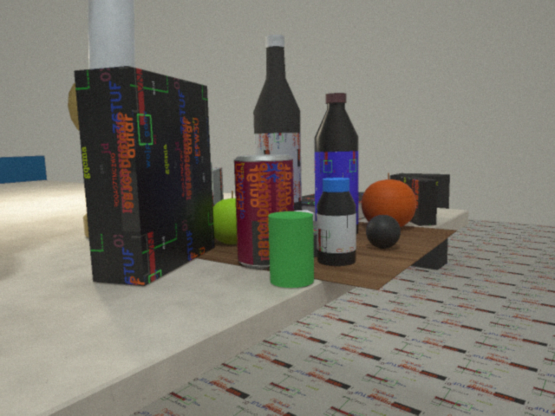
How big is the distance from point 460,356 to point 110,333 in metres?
1.79

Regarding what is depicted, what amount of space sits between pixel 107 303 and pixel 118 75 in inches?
8.15

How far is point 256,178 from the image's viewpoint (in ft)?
1.53

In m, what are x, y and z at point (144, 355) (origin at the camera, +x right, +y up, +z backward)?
(-0.088, -0.098, -0.294)

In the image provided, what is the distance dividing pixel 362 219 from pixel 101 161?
1.555 feet

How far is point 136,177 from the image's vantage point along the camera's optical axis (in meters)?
0.42

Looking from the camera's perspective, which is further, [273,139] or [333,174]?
[273,139]

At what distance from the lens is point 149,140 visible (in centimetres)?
43.8

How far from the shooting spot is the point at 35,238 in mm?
683

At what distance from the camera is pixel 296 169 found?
0.71 m

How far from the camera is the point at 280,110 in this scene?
0.68 metres

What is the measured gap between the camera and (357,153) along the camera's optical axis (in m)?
0.64

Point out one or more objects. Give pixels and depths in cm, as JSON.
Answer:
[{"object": "ball", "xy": [382, 231], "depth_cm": 53.9}, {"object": "cylinder", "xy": [291, 249], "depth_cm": 41.4}, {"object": "box", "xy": [423, 199], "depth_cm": 69.8}, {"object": "bottle", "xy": [336, 224], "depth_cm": 48.0}]

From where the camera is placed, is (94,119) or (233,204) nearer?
(94,119)

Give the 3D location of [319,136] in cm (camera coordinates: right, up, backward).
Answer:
(5.9, 10.1, -62.8)

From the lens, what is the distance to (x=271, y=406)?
4.910ft

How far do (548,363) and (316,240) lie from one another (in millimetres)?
1675

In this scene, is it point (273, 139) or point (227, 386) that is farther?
point (227, 386)
